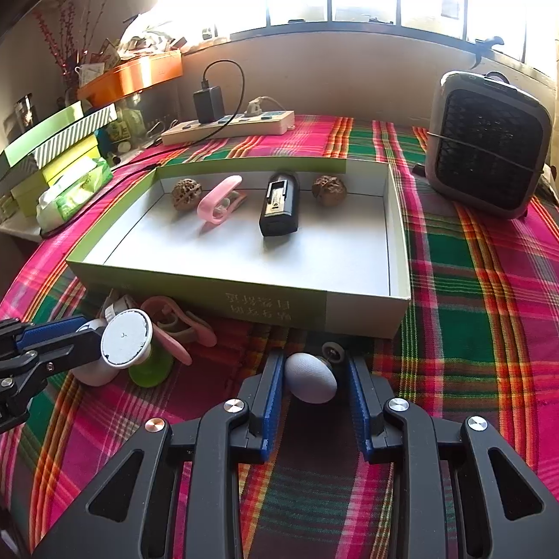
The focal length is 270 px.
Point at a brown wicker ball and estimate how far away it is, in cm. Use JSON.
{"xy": [330, 191], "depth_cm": 19.8}
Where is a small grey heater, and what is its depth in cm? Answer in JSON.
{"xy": [487, 148], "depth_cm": 17.0}
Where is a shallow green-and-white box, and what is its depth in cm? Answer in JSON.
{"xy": [339, 274], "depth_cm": 16.8}
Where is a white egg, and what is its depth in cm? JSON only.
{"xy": [310, 379], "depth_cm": 10.2}
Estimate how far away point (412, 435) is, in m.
0.063
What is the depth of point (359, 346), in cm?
13.6
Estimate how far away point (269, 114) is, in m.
0.380
